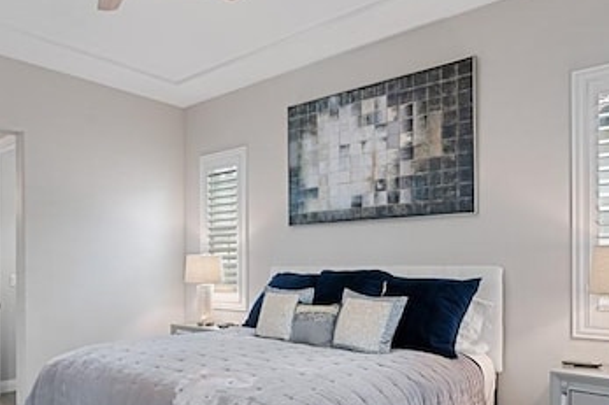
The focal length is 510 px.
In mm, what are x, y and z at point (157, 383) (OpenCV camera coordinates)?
(-647, 792, 2097)

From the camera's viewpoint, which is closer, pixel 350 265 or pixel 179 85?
pixel 350 265

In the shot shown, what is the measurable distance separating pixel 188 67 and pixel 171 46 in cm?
44

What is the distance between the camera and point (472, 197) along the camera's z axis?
11.8 ft

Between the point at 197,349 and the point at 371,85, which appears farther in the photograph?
the point at 371,85

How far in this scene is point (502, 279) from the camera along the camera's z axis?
3428 mm

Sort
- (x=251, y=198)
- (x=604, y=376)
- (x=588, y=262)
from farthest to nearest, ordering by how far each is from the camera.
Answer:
1. (x=251, y=198)
2. (x=588, y=262)
3. (x=604, y=376)

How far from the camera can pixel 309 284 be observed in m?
3.89

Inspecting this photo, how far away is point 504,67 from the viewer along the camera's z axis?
11.8ft

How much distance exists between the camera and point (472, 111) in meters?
3.67

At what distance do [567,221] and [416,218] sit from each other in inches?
37.7

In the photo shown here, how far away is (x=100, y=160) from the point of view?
466 cm

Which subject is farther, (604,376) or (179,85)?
(179,85)

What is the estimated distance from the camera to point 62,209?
14.0 feet

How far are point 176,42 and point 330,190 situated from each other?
5.56 ft

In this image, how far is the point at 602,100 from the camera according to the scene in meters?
3.24

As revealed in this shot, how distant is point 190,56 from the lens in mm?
4369

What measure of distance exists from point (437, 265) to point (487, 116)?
1.03 meters

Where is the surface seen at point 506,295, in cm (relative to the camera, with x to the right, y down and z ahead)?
(127, 61, 341)

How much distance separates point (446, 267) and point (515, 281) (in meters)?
0.43

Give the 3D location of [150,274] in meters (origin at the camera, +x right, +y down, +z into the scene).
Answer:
(-1.58, 0.74, 4.99)

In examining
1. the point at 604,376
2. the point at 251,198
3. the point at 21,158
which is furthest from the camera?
the point at 251,198

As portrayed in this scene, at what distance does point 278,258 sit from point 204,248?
102 cm
